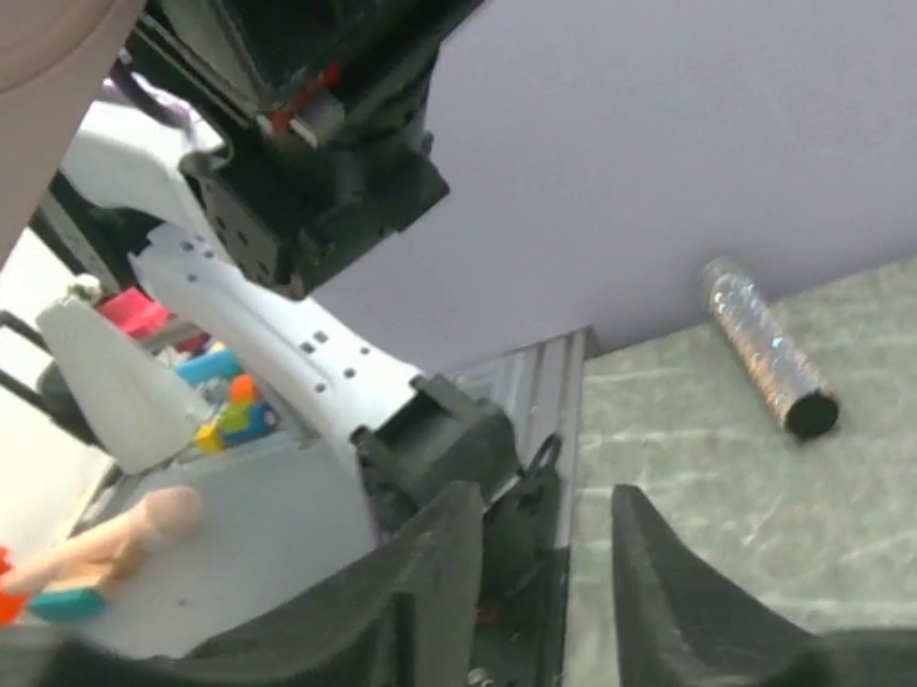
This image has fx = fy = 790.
> Robot, how far forward along the approach axis is the glittery tube at <792, 387> from your fingertips?
roughly 262 millimeters
> How far to the left or right of where the gripper is pointing is the glittery tube at <792, 387>?
right 149 millimeters
